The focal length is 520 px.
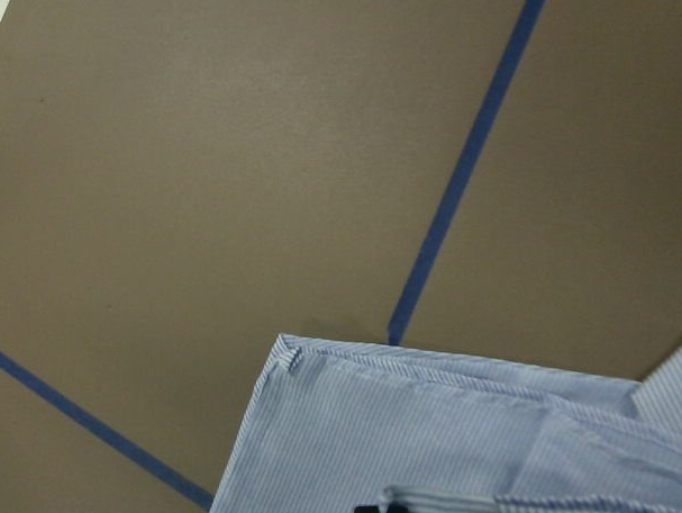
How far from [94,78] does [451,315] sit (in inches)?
11.97

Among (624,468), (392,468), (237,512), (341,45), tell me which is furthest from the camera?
(341,45)

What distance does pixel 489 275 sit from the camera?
26.7 cm

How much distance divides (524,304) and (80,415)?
0.286 m

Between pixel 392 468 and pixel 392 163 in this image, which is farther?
pixel 392 163

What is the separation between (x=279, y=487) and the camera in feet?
0.930

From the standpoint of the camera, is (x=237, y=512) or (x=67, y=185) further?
(x=67, y=185)

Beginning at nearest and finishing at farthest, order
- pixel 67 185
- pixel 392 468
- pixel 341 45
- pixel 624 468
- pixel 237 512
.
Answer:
pixel 624 468 → pixel 392 468 → pixel 237 512 → pixel 341 45 → pixel 67 185

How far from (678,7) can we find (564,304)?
15.9 centimetres

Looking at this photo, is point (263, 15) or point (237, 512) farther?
point (263, 15)

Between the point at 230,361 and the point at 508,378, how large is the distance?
0.157 meters

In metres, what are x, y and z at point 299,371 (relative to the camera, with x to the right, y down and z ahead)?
(-0.023, 0.063, 0.285)

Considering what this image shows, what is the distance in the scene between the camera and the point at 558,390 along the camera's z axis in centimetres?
24.7

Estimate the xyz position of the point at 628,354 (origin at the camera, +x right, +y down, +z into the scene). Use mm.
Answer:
(134, 46, 243)

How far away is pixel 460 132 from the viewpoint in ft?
0.915

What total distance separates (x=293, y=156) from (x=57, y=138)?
192mm

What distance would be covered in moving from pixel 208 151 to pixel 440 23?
0.529 ft

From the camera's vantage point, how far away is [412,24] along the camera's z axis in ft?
0.984

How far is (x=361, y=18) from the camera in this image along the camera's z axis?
0.311 metres

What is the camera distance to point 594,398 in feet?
0.791

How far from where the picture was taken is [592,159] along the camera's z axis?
261mm

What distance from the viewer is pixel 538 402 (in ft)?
0.814

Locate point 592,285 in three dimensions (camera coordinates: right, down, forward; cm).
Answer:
(12.2, 1.4, 25.4)
